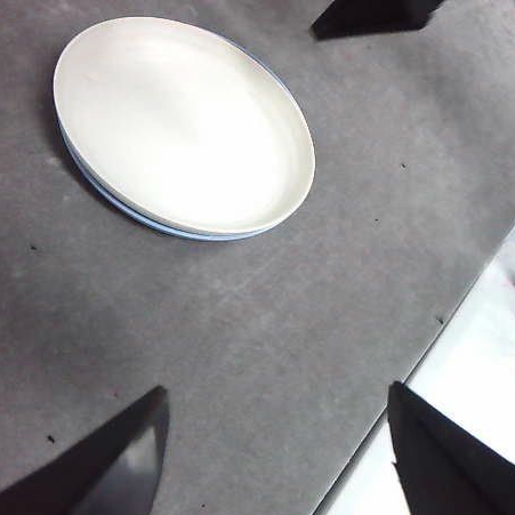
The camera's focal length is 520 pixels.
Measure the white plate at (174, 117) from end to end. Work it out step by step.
Physical span: about 20.5 cm
Opposite edges: (57, 63), (308, 189)
Span in the image = sqrt((308 - 57)^2 + (189 - 63)^2) = 281 px
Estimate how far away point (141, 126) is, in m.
0.404
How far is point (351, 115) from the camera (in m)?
0.521
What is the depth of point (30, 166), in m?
0.360
